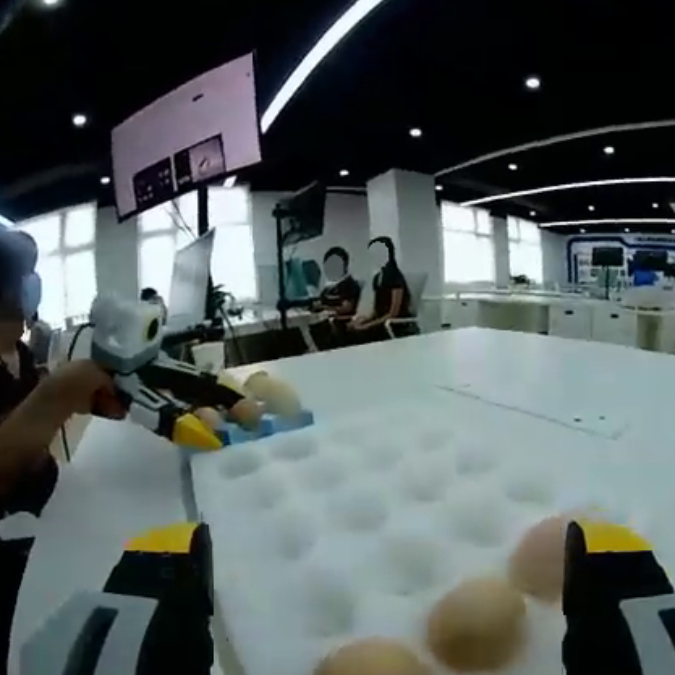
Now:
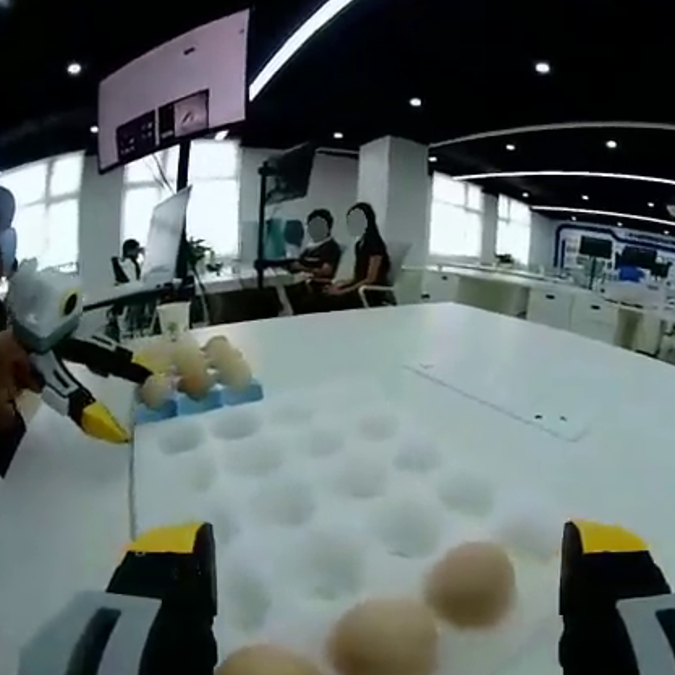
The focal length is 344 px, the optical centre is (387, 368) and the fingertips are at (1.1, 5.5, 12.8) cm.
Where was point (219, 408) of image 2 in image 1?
[272, 435]
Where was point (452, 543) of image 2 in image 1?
[523, 534]
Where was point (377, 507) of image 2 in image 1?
[446, 509]
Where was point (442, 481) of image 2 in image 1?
[501, 482]
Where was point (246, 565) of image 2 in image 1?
[326, 572]
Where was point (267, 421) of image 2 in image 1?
[324, 443]
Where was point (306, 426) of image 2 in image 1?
[362, 445]
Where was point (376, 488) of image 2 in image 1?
[440, 492]
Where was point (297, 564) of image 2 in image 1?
[376, 566]
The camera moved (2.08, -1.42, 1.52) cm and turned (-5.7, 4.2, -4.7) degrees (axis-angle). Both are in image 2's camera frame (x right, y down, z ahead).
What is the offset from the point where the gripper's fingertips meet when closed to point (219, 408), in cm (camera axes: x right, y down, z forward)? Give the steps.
Match in image 1: (272, 435)
Lens distortion: too large to triangulate
Depth by eye ≈ 31.7 cm
Right of the camera ≈ -17.1 cm
Down from the camera ≈ 4.0 cm
Offset = (right, down, depth) - fingertips = (-17.1, 4.0, 31.7) - (1.1, 5.5, 12.8) = (-18.2, -1.5, 18.9) cm
Between the fingers? no
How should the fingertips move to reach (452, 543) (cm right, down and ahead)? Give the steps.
Match in image 1: (523, 534)
Lens distortion: too large to triangulate
Depth by eye ≈ 16.7 cm
Right of the camera ≈ 3.5 cm
Down from the camera ≈ 9.5 cm
Offset = (right, down, depth) - fingertips = (3.5, 9.5, 16.7) - (1.1, 5.5, 12.8) = (2.4, 4.0, 3.9) cm
Between the fingers? no
